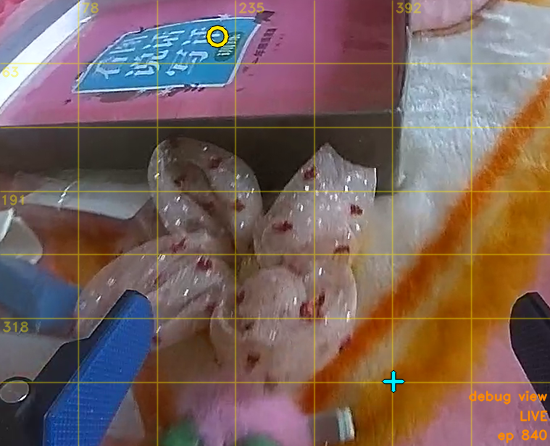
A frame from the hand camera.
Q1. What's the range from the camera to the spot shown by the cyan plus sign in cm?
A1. ~13.4 centimeters

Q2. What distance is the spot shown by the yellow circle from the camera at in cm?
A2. ~28.0 centimeters

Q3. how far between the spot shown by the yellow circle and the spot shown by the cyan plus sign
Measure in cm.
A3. ~24.1 centimeters

